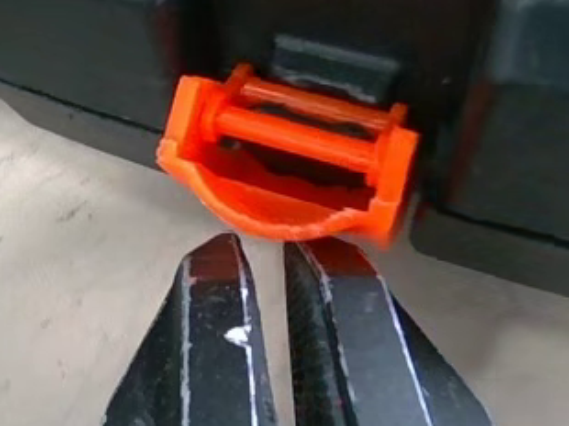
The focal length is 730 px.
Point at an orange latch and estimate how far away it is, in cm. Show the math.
Pixel: (292, 151)
Opposite edges: (165, 129), (406, 189)
Size in pixels = sqrt((406 - 165)^2 + (189 - 129)^2) = 248 px
True size ≈ 2.8 cm
Distance = focal length * true size / size in pixels = 730 * 2.8 / 248 = 8.2 cm
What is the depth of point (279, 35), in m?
0.09
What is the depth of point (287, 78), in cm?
8.8
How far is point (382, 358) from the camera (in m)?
0.07
